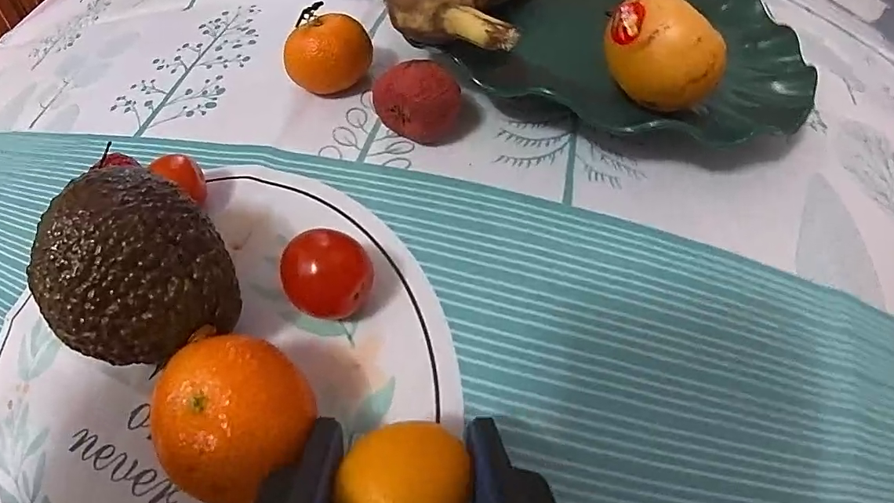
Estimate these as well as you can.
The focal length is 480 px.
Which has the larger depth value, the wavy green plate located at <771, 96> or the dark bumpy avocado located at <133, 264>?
The wavy green plate.
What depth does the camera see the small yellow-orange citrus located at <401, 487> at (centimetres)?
9.7 centimetres.
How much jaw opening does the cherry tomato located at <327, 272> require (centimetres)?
2.9 centimetres.
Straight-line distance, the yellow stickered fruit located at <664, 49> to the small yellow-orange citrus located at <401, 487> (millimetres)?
171 millimetres.
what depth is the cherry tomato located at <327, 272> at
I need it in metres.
0.135 metres.
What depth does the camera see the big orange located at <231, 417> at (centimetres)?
10.3 centimetres.
